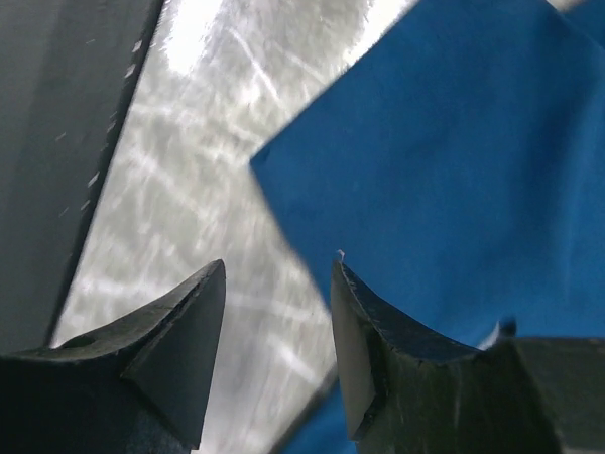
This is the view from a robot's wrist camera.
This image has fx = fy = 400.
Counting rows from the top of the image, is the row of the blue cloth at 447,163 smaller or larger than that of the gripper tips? The row number is smaller for the blue cloth at 447,163.
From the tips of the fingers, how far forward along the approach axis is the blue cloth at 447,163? 6.9 cm or so.
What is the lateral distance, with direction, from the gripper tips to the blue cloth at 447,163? Estimate: 8.4 cm to the right.
